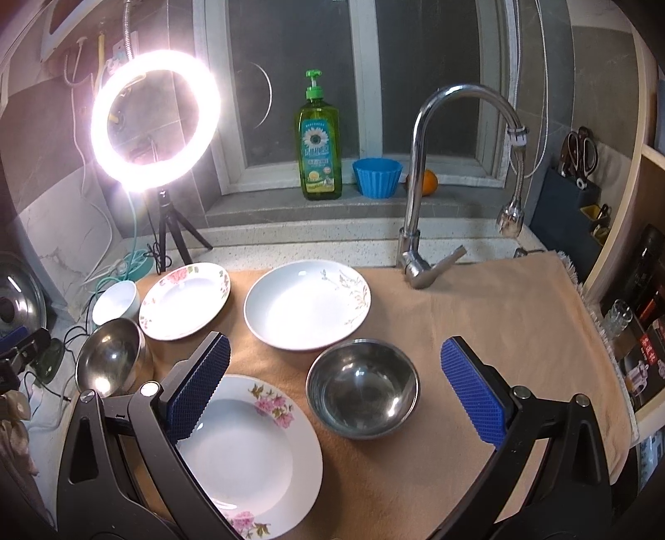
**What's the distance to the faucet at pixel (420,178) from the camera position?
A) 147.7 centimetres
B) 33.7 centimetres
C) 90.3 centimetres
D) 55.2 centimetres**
B

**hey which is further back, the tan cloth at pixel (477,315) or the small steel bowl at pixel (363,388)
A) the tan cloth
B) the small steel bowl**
A

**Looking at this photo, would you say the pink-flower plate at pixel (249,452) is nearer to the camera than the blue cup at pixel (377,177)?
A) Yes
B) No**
A

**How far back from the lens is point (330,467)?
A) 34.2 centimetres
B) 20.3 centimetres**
B

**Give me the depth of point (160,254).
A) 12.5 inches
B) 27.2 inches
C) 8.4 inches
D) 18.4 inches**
D

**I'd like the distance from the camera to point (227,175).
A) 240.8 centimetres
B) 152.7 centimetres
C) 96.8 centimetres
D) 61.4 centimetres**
D

